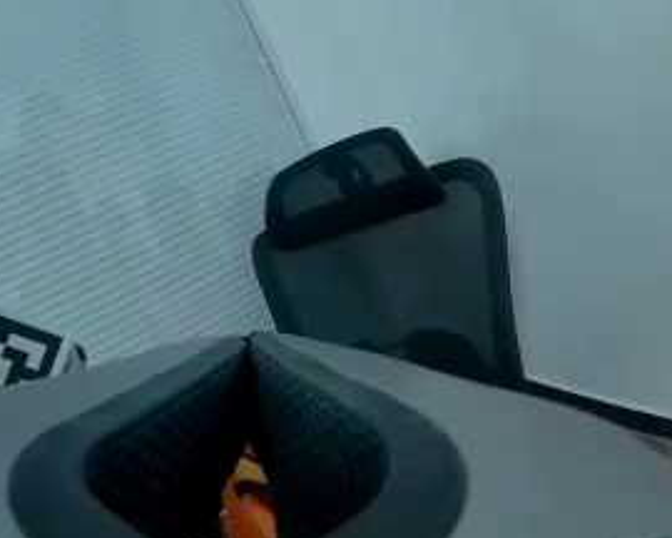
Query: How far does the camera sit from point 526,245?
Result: Roughly 90.5 cm
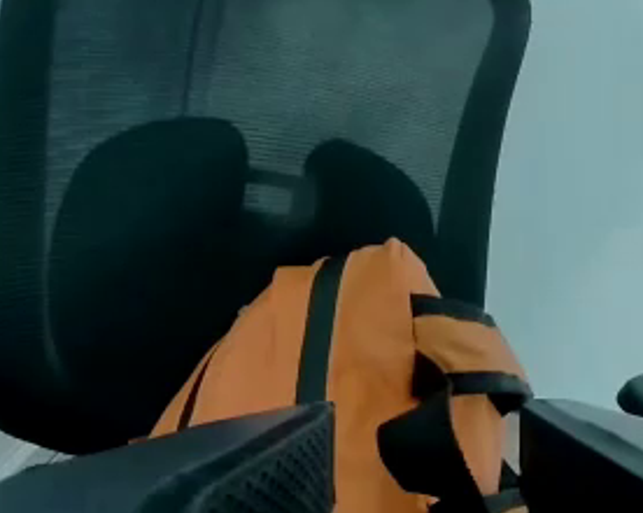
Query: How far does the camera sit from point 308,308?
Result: Roughly 15.3 cm
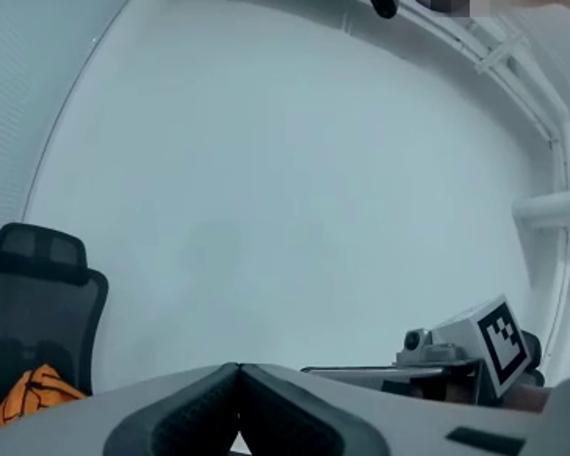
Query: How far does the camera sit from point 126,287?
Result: Roughly 87.9 cm
